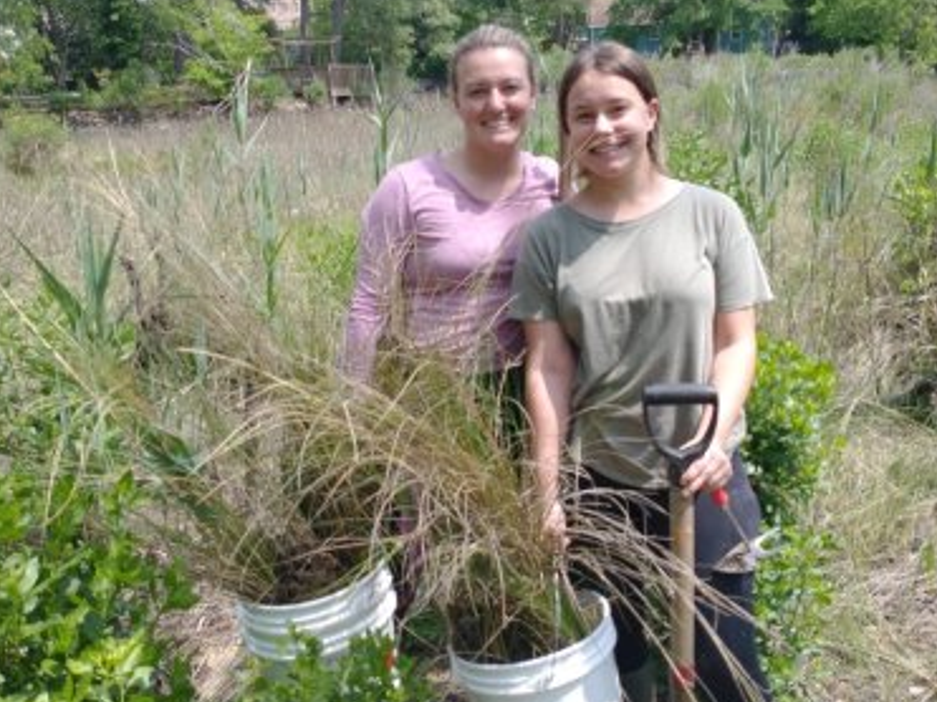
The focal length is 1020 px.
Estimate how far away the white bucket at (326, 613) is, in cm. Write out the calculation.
Opposite edges: (242, 640), (397, 599)
Actual size ≈ 28.5 cm
Size in pixels = √((397 - 242)² + (640 - 599)²) = 160 px
Depth = focal length × actual size / size in pixels = 1020 × 28.5 / 160 = 181.7 cm
